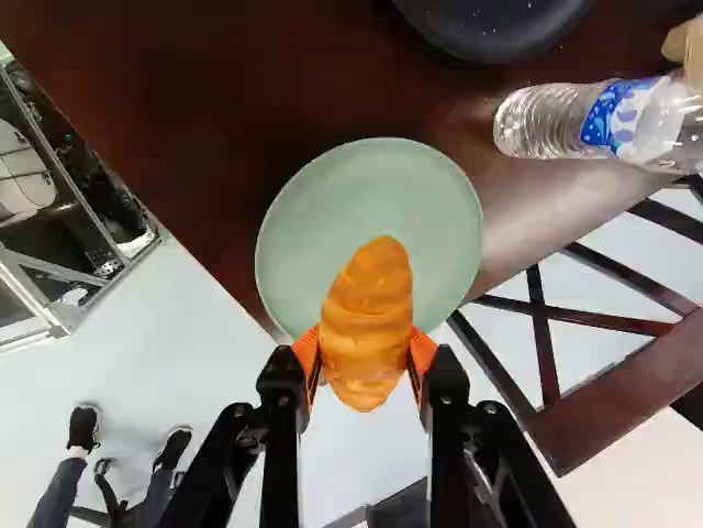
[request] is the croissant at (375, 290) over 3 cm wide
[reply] yes
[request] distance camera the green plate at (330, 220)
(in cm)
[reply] It's about 26.1 cm away.
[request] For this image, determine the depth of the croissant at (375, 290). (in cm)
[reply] Looks like 14.9 cm.
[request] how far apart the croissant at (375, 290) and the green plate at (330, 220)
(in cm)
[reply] Somewhere around 13.5 cm.
